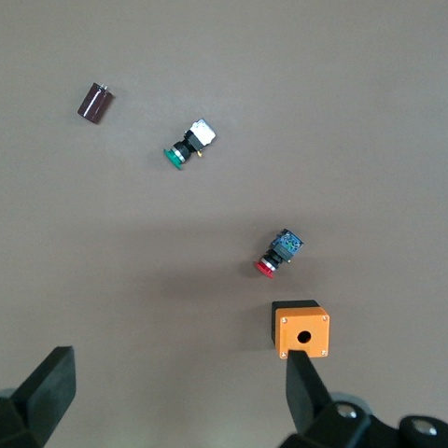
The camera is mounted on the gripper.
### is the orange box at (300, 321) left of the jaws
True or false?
false

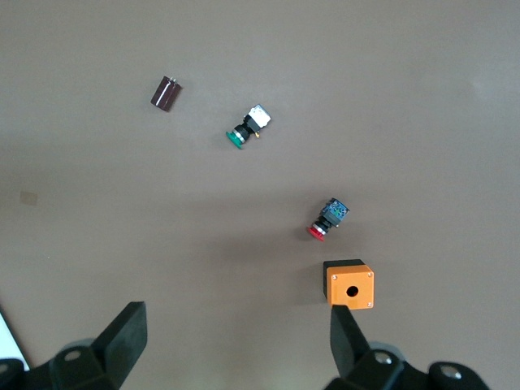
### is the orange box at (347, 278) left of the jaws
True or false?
false

